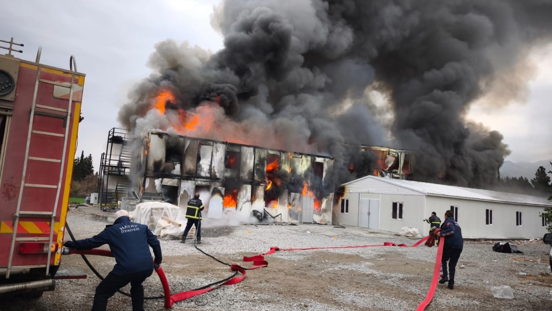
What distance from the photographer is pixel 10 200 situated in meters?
3.31

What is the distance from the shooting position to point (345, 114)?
41.9 m

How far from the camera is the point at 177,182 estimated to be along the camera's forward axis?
65.6 feet

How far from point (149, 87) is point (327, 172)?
15011mm

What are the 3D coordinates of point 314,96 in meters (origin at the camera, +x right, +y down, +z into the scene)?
(3.83, -5.94, 35.69)

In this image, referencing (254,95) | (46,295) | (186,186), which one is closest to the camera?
(46,295)

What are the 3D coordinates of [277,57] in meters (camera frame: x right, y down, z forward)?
(0.18, -8.89, 32.25)

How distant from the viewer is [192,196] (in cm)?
2028

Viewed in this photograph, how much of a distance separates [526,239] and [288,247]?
18.1 metres

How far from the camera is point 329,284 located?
6.43m

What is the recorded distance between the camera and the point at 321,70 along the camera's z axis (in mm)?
38750

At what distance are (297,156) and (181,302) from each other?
19.7 m

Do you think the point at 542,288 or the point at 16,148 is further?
the point at 542,288

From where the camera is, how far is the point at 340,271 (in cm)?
772

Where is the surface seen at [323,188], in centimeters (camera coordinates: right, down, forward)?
(325, 230, 2448)

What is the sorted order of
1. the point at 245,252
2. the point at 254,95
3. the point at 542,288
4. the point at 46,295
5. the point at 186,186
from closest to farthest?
the point at 46,295 < the point at 542,288 < the point at 245,252 < the point at 186,186 < the point at 254,95

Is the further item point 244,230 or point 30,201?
point 244,230

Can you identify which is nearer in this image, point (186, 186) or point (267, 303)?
point (267, 303)

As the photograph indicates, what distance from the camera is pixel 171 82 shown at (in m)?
27.9

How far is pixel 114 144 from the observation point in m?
26.5

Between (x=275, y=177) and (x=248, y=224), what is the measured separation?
177 inches

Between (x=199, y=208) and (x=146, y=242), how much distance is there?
6686 mm

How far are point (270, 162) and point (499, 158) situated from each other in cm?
3281
